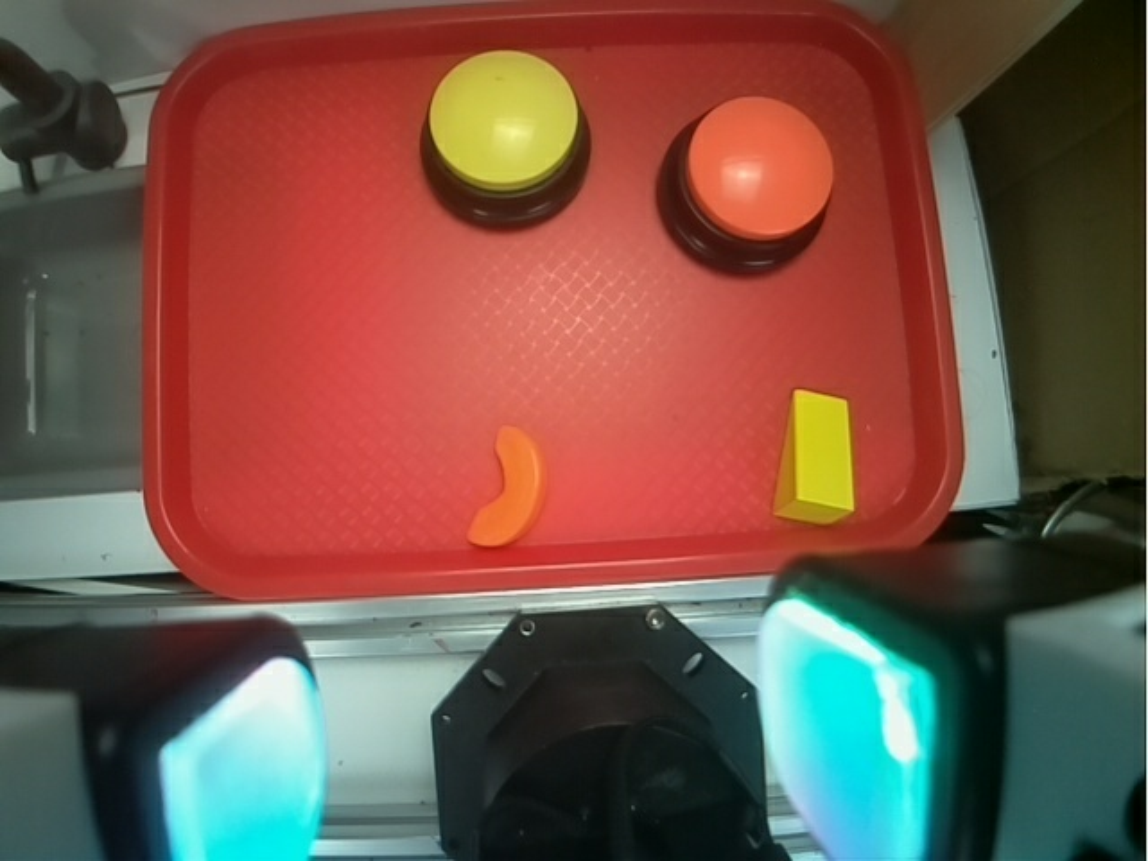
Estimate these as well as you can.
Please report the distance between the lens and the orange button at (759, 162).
about 10.5 in
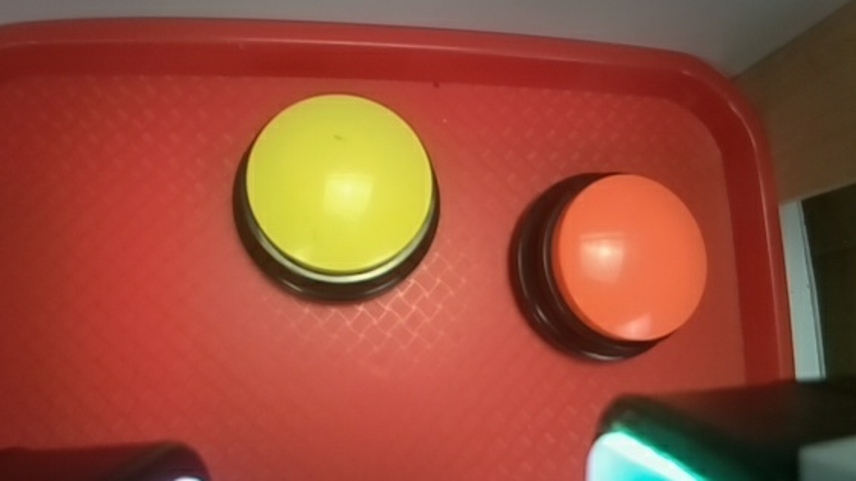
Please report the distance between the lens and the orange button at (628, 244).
about 7.9 in
